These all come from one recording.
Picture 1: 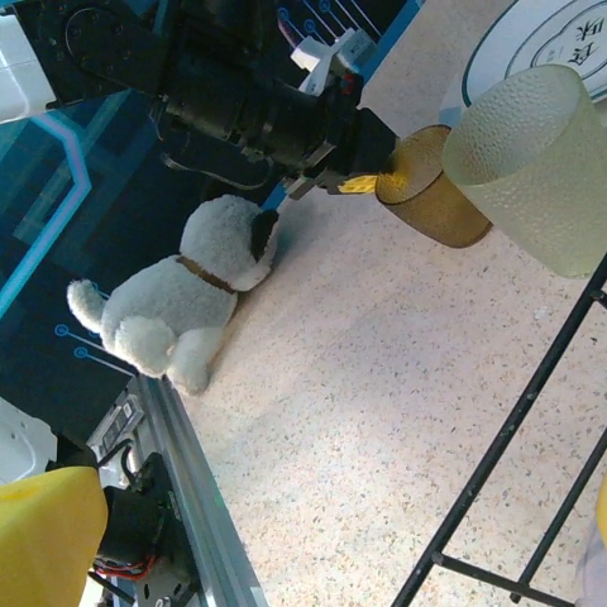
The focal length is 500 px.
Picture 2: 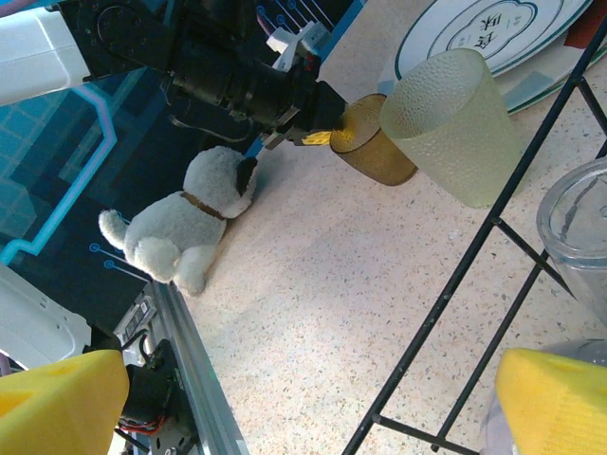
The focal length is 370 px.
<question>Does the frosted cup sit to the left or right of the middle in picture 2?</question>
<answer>Right</answer>
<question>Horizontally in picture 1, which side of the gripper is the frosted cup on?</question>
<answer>Right</answer>
